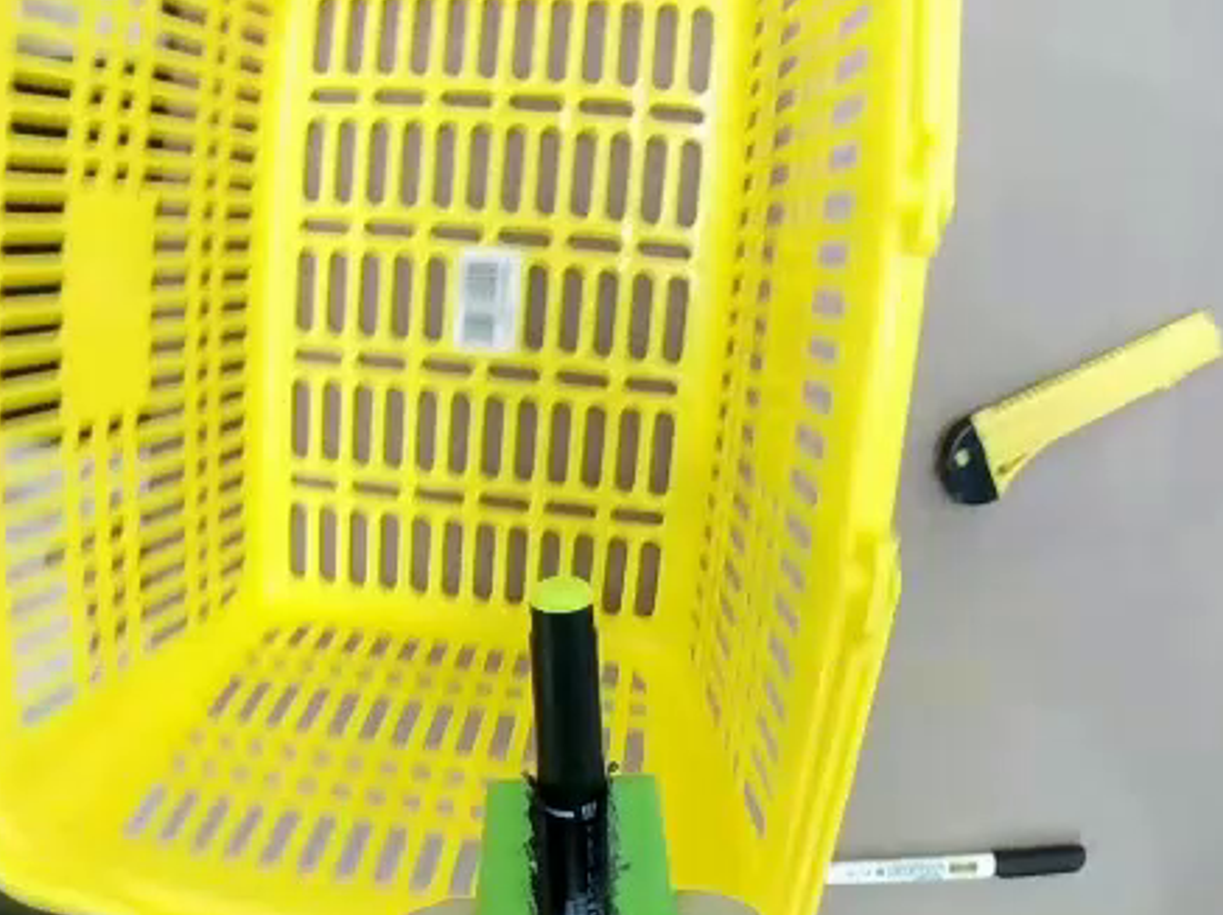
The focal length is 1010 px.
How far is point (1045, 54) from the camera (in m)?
0.34
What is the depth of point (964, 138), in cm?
36.1
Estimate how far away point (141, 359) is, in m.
0.33
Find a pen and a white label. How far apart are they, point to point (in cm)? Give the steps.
Pen: at (569, 782), depth ≈ 13.4 cm
White label: at (479, 300), depth ≈ 39.4 cm
Gap across the image ≈ 14.1 cm
Depth gap = 39.4 - 13.4 = 26.0 cm
Distance = sqrt(gap across the image^2 + depth gap^2) = sqrt(14.1^2 + 26.0^2) = 29.6 cm
